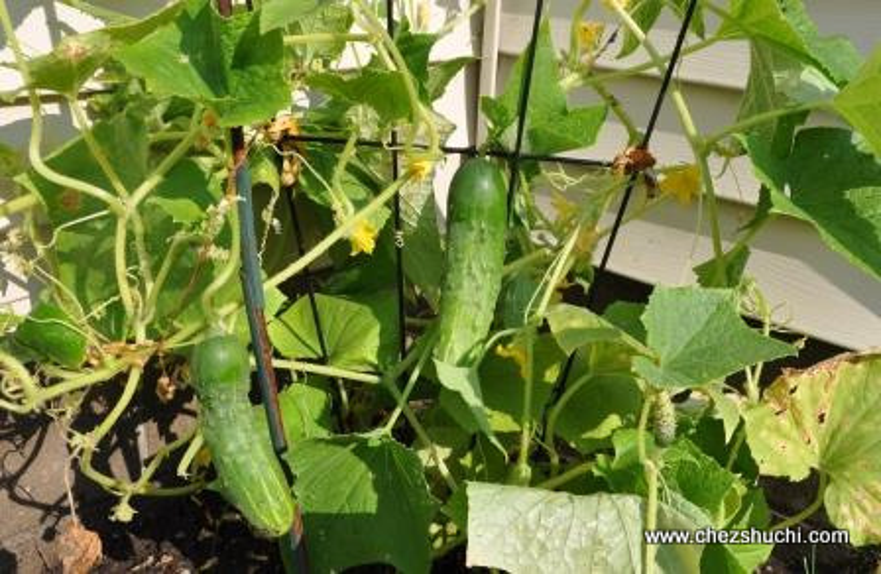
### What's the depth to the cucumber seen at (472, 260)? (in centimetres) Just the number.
97.4

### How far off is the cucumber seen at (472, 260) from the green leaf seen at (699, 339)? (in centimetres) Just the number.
18.4

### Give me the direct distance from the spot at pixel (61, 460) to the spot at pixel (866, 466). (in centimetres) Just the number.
73.8

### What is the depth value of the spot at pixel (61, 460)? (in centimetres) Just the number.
120.4

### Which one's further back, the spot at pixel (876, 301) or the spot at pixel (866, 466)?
spot at pixel (876, 301)

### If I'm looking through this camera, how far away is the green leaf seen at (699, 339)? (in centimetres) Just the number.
92.2

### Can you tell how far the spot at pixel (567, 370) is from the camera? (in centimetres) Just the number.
104.7

